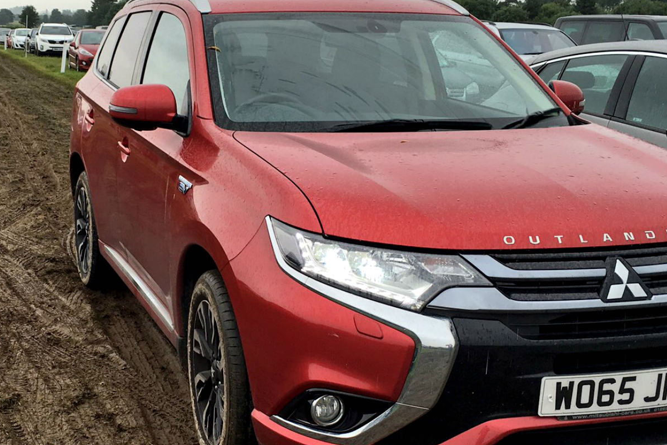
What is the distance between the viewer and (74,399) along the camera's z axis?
437 centimetres

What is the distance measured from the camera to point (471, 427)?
283cm

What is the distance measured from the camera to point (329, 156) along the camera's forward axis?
344cm

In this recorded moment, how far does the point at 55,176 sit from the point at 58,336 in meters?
5.36

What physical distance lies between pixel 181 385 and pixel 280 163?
1.71 m

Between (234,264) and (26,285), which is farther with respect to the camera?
(26,285)

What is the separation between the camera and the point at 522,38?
17299mm

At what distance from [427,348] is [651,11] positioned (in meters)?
57.4

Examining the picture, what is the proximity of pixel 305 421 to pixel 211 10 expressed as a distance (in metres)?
2.23

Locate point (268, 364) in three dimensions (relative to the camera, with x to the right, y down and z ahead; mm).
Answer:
(-210, 459, 3053)

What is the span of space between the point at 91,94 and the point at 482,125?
2760mm

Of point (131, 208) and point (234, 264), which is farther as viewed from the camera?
point (131, 208)

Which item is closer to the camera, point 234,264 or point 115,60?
point 234,264

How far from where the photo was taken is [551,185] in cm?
317

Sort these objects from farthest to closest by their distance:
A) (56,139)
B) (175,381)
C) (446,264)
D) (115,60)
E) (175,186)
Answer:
(56,139) > (115,60) > (175,381) > (175,186) > (446,264)

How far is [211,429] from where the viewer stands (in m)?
3.69

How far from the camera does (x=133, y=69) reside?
207 inches

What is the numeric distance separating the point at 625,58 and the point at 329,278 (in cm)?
438

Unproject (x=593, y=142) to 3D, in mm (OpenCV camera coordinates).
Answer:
(1062, -326, 3883)

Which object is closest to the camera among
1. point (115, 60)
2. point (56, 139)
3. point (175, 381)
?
point (175, 381)

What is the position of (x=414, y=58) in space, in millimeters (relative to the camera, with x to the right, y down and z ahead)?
(387, -782, 4538)

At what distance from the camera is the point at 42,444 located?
387 cm

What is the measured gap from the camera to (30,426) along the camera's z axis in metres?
4.04
